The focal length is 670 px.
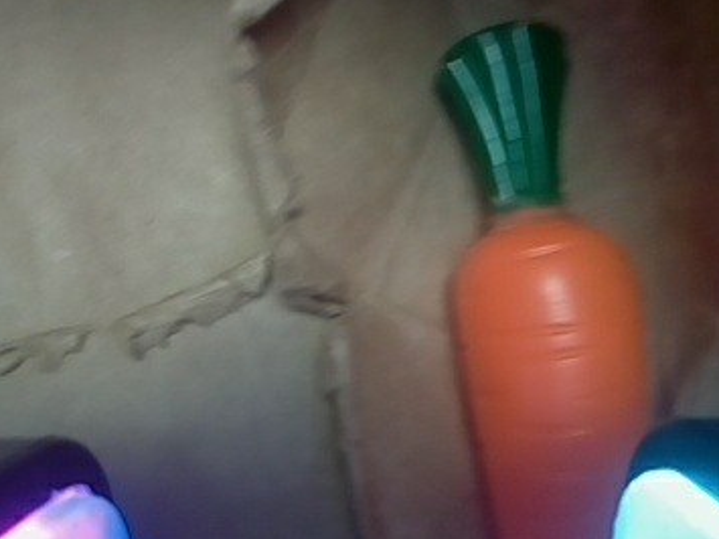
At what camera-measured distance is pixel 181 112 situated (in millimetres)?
108

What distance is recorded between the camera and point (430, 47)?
0.12m

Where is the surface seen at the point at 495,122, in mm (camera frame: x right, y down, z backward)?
(22, -24, -109)

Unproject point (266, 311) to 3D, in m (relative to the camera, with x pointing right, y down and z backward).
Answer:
(-0.015, 0.007, -0.109)

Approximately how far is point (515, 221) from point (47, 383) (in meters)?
0.08

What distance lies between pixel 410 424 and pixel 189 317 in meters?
0.04

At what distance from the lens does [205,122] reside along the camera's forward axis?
0.11 metres

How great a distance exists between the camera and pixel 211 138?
0.358ft

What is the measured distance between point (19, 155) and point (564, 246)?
0.09m

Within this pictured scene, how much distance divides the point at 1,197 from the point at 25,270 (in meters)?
0.01

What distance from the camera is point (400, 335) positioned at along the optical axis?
114 millimetres

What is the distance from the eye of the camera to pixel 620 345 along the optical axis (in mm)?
102

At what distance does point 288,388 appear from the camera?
10.9 cm

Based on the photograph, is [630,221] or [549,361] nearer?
[549,361]

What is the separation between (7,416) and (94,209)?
33 millimetres

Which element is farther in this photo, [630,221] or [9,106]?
[630,221]

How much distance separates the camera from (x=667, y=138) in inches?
4.63

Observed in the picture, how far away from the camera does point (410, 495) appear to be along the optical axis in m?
0.11

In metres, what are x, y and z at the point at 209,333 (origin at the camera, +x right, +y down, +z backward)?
(-0.024, 0.010, -0.106)

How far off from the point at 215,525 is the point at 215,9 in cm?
8.4
